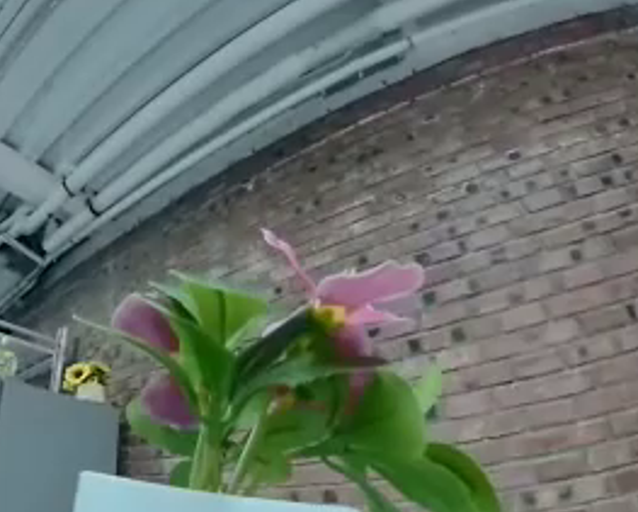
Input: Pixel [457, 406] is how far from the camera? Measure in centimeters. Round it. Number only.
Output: 85
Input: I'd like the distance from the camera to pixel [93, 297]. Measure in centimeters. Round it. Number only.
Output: 168
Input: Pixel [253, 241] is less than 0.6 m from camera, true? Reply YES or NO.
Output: NO
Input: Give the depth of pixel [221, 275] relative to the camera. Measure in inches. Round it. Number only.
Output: 54
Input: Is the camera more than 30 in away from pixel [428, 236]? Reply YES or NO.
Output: YES
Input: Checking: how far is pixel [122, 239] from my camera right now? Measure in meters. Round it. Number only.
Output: 1.82
